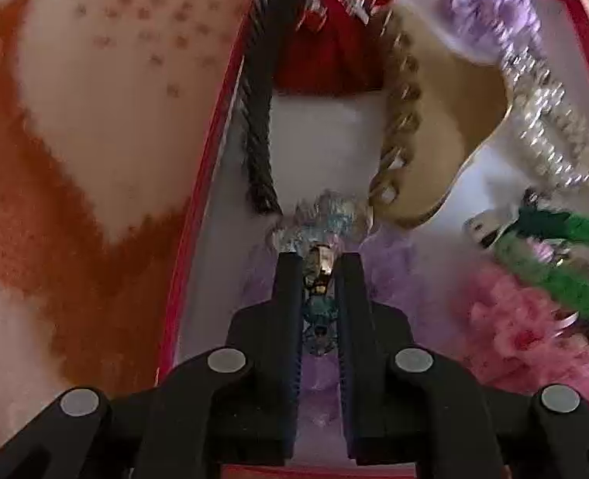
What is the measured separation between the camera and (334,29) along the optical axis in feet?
0.64

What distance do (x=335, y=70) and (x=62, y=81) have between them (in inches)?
4.62

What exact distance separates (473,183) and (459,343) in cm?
8.3

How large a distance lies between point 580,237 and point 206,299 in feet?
0.43

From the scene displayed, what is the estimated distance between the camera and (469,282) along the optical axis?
0.17 meters

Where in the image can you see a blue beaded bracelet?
(321, 229)

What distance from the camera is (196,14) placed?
20.6 centimetres

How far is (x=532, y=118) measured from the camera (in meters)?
0.21

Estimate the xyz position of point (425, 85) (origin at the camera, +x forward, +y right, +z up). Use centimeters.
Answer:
(18.1, 5.3, 6.1)

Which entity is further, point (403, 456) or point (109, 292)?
point (109, 292)

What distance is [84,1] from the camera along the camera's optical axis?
0.632 feet

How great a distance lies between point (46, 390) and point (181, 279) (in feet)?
0.19

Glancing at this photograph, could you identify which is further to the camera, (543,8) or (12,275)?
(543,8)

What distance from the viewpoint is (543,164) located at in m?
0.21

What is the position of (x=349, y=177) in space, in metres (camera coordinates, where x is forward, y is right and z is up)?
(0.188, 0.022, 0.024)

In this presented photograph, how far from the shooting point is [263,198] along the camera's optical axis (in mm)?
168

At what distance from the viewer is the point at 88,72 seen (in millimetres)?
180

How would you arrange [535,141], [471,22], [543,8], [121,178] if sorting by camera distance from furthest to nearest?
1. [543,8]
2. [471,22]
3. [535,141]
4. [121,178]
